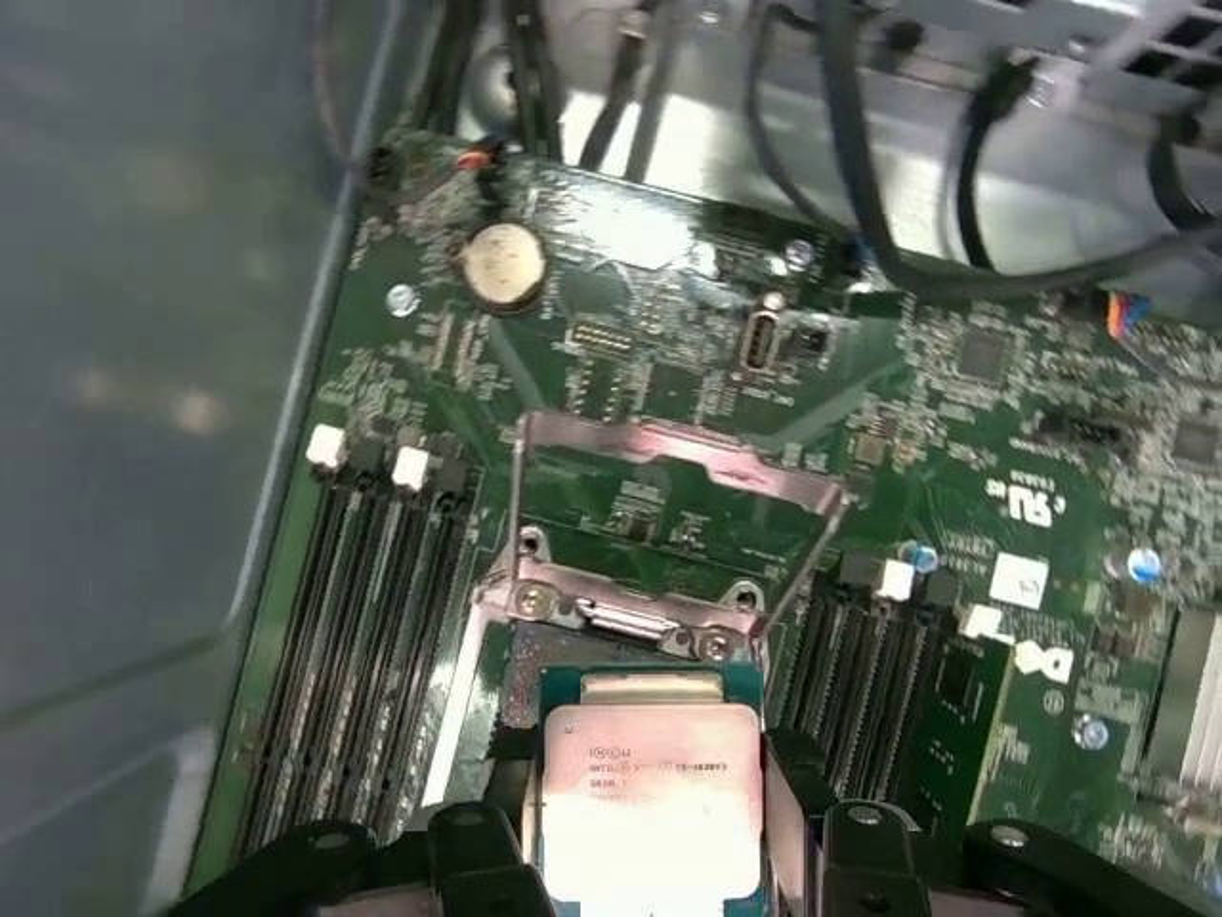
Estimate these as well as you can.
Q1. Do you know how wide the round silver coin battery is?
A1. 0.021 meters

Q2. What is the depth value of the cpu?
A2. It's 0.148 meters away.

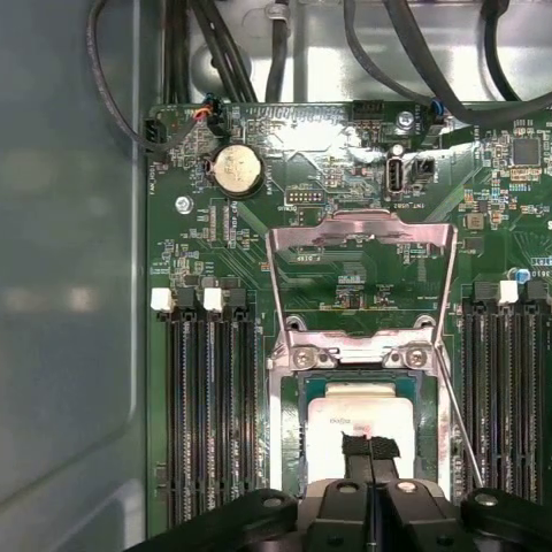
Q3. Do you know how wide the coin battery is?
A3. 0.021 meters

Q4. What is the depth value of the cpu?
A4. It's 0.183 meters away.

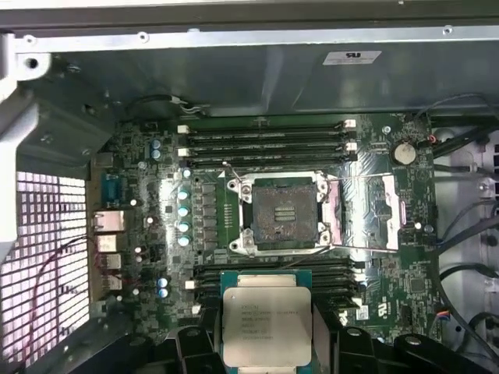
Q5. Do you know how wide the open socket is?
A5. 0.092 meters

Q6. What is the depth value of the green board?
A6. It's 0.287 meters away.

